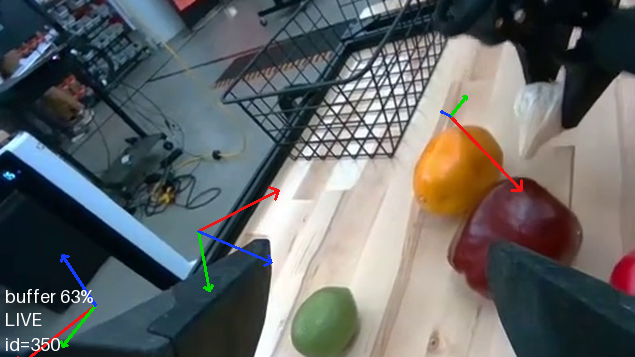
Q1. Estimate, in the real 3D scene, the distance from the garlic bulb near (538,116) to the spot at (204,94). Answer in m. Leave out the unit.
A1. 3.8

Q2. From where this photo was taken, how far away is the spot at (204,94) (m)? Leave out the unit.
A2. 3.8

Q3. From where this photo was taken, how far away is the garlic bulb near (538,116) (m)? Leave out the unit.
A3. 0.3

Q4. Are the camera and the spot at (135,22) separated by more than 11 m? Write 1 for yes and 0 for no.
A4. 0

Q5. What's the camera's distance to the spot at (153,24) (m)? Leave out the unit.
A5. 5.8

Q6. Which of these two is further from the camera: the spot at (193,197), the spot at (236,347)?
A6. spot at (193,197)

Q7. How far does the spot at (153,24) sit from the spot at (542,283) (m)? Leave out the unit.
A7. 6.6

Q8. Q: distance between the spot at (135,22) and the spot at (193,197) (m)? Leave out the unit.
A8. 4.3

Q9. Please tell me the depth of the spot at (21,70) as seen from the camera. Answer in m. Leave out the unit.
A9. 2.6

